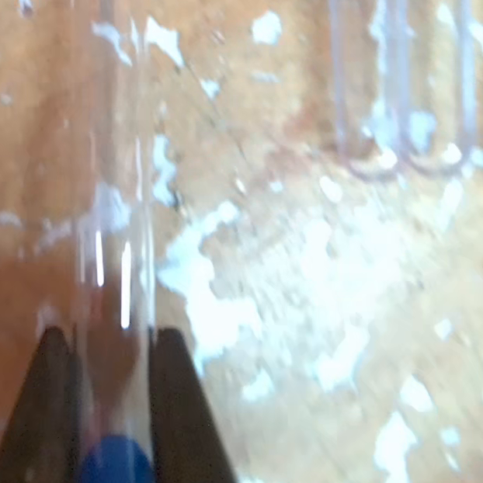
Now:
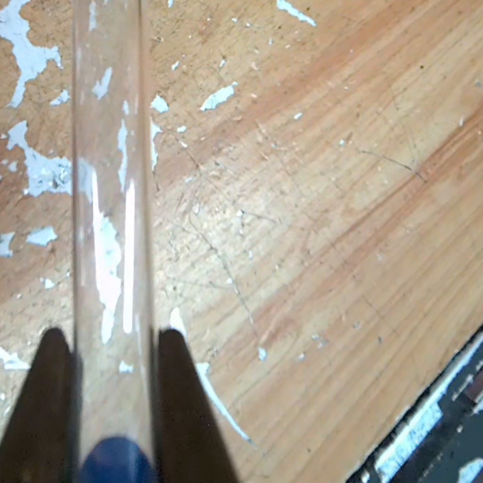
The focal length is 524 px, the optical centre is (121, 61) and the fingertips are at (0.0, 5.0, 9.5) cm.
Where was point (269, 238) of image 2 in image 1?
out of view
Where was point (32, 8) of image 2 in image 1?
[219, 240]
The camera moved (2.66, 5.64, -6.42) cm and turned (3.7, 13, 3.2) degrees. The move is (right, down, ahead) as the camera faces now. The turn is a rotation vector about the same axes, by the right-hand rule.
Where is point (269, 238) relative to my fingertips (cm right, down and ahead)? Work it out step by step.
Match in image 1: out of view, so can't triangulate
Depth ≈ 19.0 cm
Right of the camera ≈ 5.4 cm
Down from the camera ≈ 6.0 cm
Offset = (right, down, depth) − fingertips = (5.4, 6.0, 19.0) − (0.0, 5.0, 9.5) = (5.4, 1.0, 9.5) cm
Between the fingers? no
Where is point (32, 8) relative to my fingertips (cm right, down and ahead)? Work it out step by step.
Match in image 1: (219, 240)
Lens distortion: small
Corrected for the turn = (219, 240) rotated by (-3.7, -13, -3.2) degrees = (111, 273)
Shift in y = 273 − 8 = 265 px
Pixels from centre = 273 − 61 = 212 px
Depth = (focal length × move down − pixels from centre × move ahead) / shift = (524 × 5.64 − 212 × (-6.42)) / 265 = (2955.36 − (-1361.04)) / 265 = 4316.4 / 265 = 16.3 cm
Right of the camera = (x − centre x) × depth / focal length = (32 − 121) × 16.3 / 524 = -2.8 cm
Down from the camera = (y − centre y) × depth / focal length = (8 − 61) × 16.3 / 524 = -1.6 cm
Offset = (right, down, depth) − fingertips = (-2.8, -1.6, 16.3) − (0.0, 5.0, 9.5) = (-2.8, -6.6, 6.8) cm
Between the fingers? no
